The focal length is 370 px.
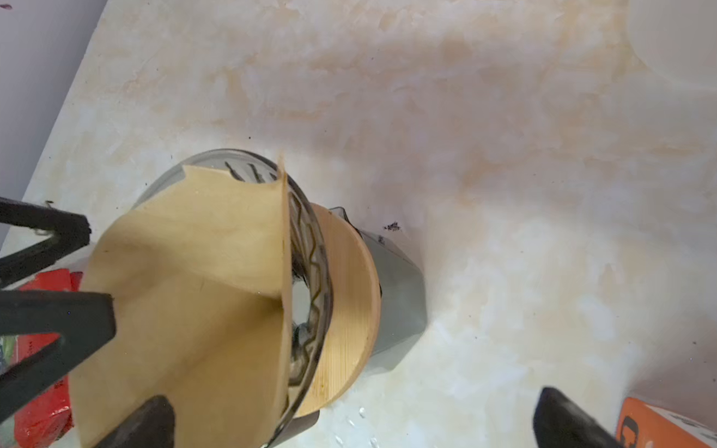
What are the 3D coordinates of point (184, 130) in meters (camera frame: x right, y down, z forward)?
(-0.197, -0.099, 0.404)

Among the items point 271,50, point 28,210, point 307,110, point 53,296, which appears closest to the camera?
point 53,296

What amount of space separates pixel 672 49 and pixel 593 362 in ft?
0.65

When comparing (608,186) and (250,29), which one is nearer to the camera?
(608,186)

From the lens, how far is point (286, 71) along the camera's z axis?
365 mm

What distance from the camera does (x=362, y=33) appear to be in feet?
1.11

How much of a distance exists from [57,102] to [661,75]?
0.75 metres

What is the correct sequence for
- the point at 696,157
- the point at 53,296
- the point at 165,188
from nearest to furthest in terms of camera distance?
the point at 53,296, the point at 165,188, the point at 696,157

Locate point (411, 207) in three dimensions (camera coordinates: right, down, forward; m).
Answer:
(0.040, -0.013, 0.286)

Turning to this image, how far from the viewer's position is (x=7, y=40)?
492mm

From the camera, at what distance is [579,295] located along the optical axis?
234mm

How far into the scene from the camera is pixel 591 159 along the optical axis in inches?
9.66

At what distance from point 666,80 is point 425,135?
0.519 ft

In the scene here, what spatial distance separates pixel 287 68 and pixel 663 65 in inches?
12.03

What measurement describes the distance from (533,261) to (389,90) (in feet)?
0.57

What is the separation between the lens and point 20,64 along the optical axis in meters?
0.51

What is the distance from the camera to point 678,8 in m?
0.24

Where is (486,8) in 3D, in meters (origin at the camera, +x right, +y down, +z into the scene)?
(0.105, -0.168, 0.296)

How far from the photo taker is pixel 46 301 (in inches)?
4.37

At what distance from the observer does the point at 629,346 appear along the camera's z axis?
220 mm

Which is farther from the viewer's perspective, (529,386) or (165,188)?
(529,386)

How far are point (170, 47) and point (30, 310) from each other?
17.16 inches

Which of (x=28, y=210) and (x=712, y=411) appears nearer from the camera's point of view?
(x=28, y=210)
